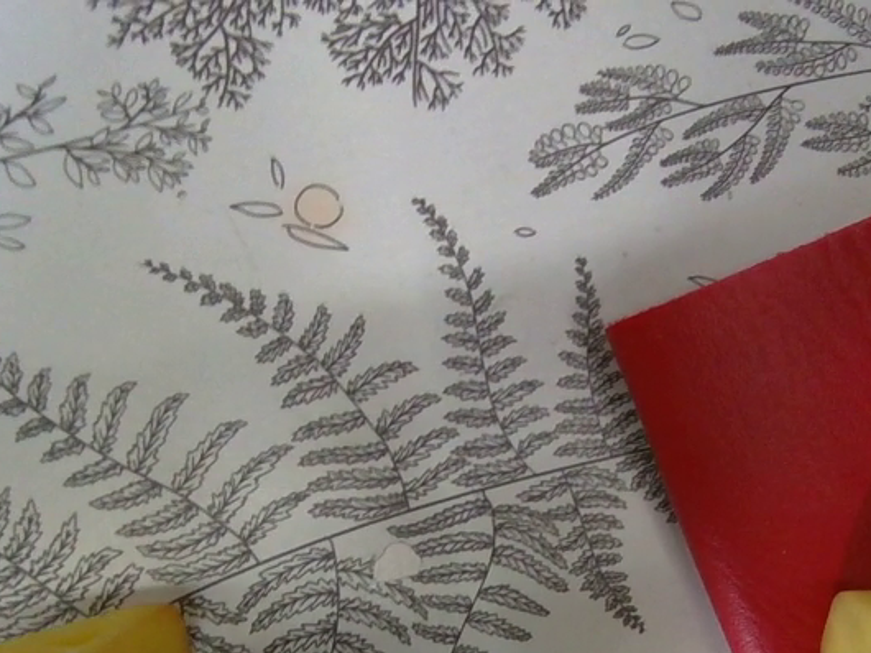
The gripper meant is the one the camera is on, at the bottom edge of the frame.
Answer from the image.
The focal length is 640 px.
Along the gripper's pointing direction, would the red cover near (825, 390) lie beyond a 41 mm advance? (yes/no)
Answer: no
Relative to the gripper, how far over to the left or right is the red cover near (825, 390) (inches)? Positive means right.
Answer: +1.9
